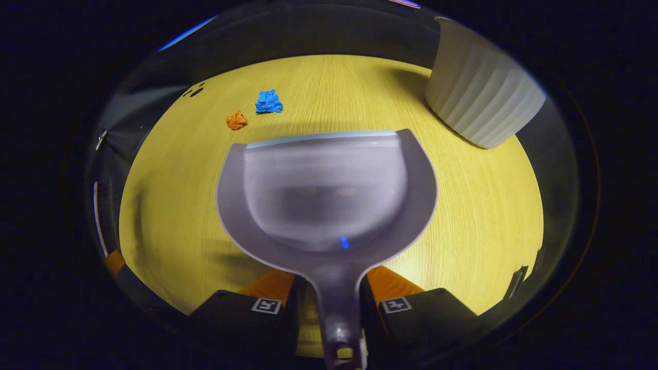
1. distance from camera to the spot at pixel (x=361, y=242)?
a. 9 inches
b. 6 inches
b
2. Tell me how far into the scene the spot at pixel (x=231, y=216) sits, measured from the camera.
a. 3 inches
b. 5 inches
b
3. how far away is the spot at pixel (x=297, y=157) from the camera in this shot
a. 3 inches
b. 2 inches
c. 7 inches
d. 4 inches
c
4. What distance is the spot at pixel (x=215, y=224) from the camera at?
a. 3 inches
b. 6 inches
b
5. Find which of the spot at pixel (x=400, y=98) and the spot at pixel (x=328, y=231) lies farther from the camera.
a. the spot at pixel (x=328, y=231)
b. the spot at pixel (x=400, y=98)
b
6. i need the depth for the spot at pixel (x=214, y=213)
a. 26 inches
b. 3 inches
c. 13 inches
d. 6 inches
d
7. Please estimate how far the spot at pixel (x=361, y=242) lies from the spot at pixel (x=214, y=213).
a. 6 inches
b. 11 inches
a
